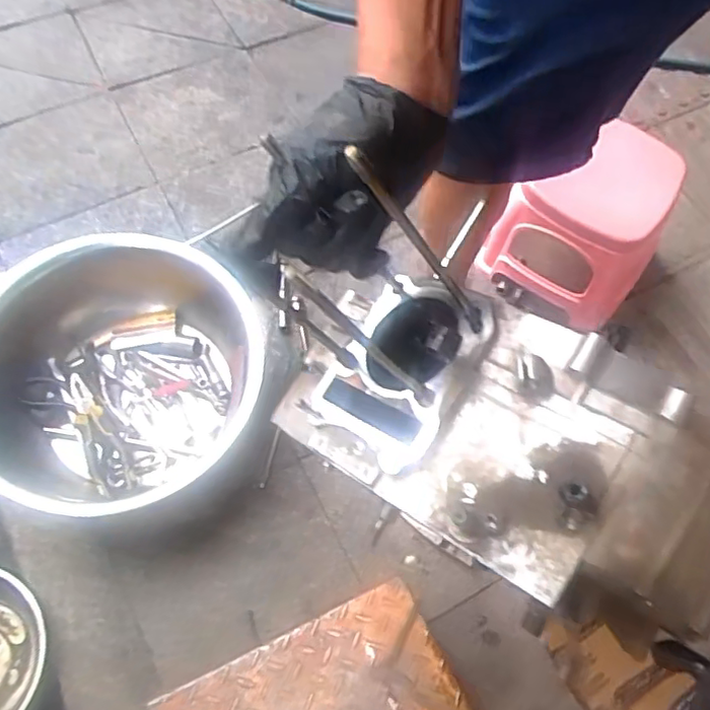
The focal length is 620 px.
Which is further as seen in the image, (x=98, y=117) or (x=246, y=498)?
(x=98, y=117)

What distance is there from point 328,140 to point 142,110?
107.9cm

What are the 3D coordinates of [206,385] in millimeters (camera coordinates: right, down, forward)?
(-231, 50, 990)

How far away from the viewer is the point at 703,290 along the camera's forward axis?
108.2cm

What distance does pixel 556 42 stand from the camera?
0.501 meters

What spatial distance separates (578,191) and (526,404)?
25.96 inches

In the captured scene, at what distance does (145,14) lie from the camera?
1429 mm

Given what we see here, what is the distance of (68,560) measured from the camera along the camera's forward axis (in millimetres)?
905

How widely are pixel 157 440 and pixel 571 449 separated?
2.452ft

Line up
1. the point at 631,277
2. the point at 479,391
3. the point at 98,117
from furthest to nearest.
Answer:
the point at 98,117
the point at 631,277
the point at 479,391

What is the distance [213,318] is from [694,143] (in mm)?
996

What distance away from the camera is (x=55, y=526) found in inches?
36.86

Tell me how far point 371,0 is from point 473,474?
0.266 metres

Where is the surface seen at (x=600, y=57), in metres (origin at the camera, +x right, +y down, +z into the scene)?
(0.195, -0.235, 0.496)

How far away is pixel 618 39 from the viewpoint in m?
0.484

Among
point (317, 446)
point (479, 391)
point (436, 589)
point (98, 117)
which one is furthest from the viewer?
point (98, 117)

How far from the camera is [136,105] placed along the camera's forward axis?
126.9cm

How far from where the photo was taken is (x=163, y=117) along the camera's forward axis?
1255mm

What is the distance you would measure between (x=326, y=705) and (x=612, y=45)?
0.776 m

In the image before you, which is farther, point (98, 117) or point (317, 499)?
point (98, 117)

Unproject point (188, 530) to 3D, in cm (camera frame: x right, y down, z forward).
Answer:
(-24.4, 26.0, 91.8)

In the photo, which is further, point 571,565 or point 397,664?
point 397,664

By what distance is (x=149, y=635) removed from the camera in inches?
33.39
